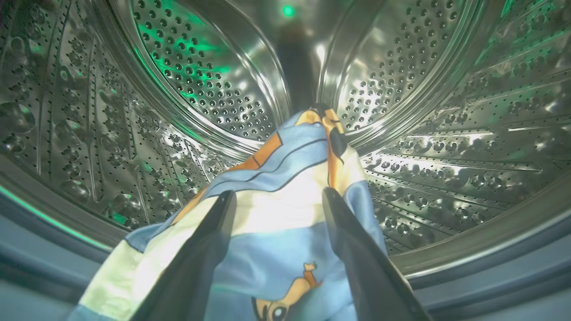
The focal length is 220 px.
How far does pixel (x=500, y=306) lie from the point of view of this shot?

4.1 in

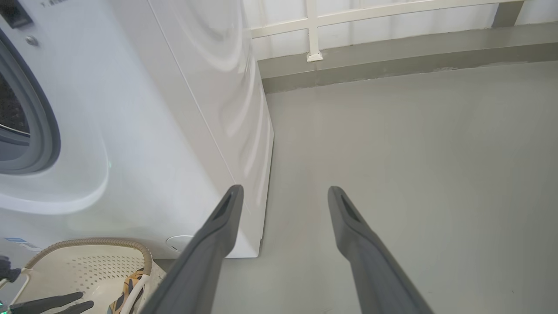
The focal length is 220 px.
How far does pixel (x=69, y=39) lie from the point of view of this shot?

5.7 in

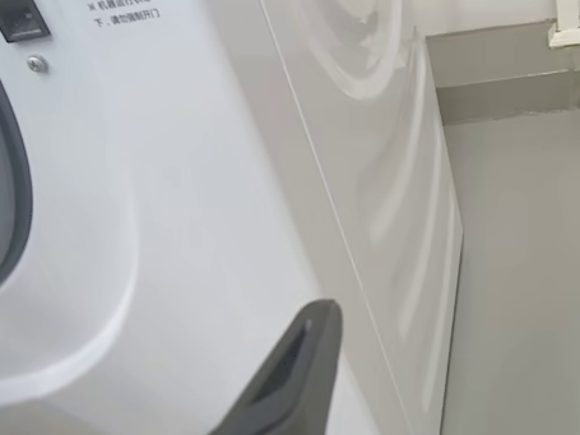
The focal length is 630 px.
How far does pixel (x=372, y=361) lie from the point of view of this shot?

15.4 in

